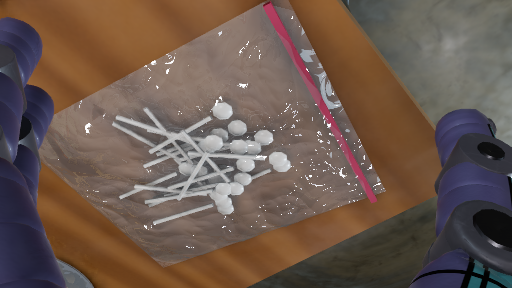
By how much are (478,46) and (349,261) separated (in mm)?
1193

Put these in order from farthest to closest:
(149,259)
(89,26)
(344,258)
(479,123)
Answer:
(344,258) → (149,259) → (89,26) → (479,123)

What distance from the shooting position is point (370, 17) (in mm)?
1329

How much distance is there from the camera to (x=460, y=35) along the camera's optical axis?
136.3 cm

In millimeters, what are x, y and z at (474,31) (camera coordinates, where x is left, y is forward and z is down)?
(-694, 1354, -358)

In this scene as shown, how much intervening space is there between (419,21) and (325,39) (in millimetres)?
1203

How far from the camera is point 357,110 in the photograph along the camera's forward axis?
0.31m

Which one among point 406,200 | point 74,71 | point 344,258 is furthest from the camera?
point 344,258

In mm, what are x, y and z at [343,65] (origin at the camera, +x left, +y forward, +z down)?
(-58, 285, -52)

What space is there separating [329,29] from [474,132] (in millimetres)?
194

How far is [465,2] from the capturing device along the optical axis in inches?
51.00

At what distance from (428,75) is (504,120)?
376 mm

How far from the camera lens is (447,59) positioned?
1417 millimetres

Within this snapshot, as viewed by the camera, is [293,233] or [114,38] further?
[293,233]

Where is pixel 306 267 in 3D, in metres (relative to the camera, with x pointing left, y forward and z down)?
(-0.256, 2.158, 0.626)

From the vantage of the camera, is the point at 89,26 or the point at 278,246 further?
the point at 278,246

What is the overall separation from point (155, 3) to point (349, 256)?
201.4 centimetres

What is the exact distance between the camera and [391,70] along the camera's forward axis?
297mm

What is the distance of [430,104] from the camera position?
1.53 meters

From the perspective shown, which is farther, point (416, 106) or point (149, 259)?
point (149, 259)

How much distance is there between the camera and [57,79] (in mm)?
294

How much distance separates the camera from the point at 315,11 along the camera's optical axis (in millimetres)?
261

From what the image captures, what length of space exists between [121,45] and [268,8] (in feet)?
0.33
